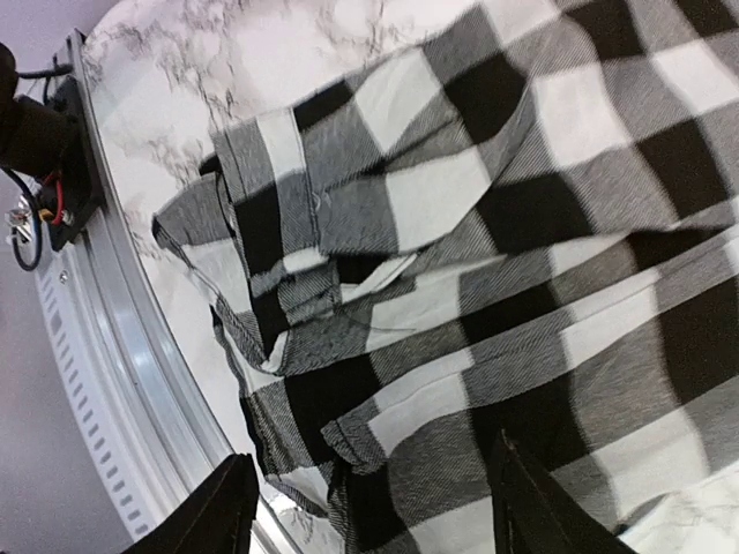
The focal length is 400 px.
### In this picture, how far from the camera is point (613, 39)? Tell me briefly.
Looks like 131 millimeters.

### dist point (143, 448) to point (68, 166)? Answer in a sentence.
The distance is about 230 millimeters.

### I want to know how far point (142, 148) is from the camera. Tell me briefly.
Approximately 241 millimeters.

